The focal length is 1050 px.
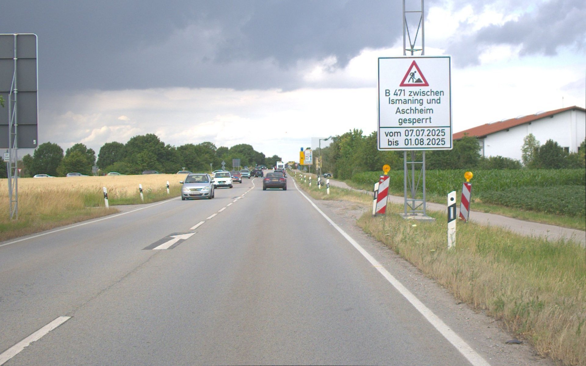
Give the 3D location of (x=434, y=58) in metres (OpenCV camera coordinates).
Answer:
(3.80, -3.19, 27.76)

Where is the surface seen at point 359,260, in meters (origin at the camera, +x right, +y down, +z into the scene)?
(1.12, 1.32, 17.10)

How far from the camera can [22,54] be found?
105 ft

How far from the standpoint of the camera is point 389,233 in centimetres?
2168

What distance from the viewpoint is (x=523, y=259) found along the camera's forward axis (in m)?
14.6

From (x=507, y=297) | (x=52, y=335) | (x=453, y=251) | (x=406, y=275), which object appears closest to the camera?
(x=52, y=335)

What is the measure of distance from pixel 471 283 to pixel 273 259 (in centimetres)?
552

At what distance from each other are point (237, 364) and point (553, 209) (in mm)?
29961

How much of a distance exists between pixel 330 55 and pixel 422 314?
695 inches

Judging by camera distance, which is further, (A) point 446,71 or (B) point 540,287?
(A) point 446,71

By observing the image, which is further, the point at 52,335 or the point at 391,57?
the point at 391,57

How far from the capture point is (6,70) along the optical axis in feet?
105

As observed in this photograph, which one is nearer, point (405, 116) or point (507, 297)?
point (507, 297)

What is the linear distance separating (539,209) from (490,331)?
30.0 meters

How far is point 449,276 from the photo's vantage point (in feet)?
44.5

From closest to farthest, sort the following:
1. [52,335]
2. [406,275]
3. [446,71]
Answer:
[52,335], [406,275], [446,71]

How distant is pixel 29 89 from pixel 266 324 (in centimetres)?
2358

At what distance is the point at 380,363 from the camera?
26.7 feet

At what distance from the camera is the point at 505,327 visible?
9.70 meters

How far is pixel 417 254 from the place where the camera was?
16.9 meters

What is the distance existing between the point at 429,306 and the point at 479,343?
2489 mm

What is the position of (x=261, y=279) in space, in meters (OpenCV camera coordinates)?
(-0.39, 1.34, 14.00)

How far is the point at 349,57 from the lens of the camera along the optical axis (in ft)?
91.0
